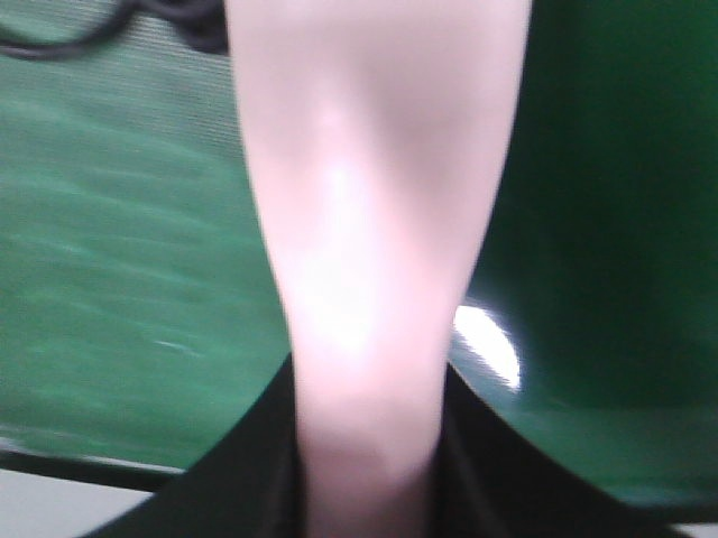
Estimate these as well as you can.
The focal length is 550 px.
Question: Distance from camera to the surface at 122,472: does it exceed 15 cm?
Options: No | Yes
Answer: Yes

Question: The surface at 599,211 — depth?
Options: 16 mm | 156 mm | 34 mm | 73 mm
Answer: 156 mm

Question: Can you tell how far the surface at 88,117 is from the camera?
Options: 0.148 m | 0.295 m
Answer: 0.148 m

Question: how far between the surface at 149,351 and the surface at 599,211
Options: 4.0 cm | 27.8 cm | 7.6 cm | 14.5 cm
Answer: 14.5 cm

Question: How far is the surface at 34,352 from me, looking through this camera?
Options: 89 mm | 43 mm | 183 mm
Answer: 183 mm

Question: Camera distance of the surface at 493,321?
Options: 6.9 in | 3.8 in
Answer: 6.9 in

